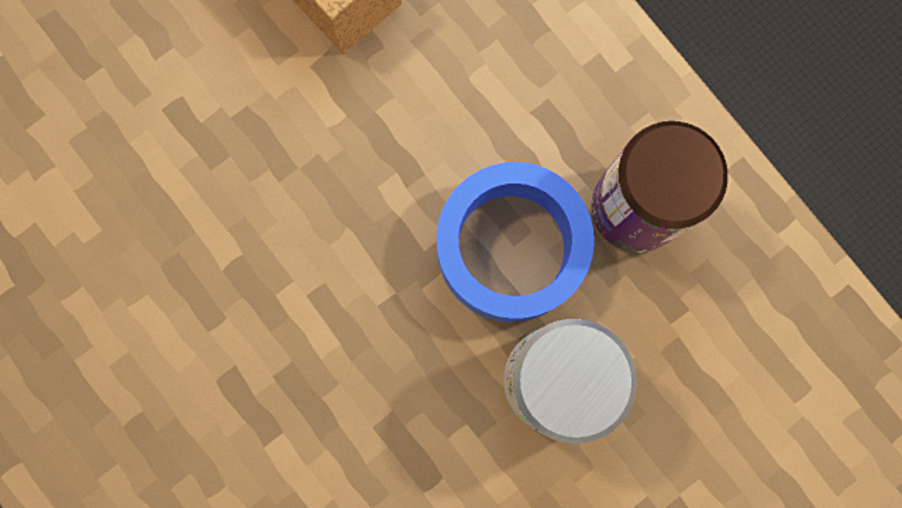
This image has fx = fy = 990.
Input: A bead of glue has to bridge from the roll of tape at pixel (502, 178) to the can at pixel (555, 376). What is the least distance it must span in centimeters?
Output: 0.9
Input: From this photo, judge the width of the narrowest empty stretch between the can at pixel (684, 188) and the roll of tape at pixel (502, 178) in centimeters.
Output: 1.0
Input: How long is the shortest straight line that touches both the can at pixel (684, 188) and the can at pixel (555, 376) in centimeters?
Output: 6.6
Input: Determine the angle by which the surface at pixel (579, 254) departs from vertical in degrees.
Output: 90
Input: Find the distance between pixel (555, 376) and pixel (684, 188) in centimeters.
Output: 13.5
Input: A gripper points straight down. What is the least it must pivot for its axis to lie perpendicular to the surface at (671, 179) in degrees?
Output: 0
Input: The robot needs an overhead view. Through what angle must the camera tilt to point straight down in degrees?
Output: 7
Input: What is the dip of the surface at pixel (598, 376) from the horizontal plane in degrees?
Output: 0
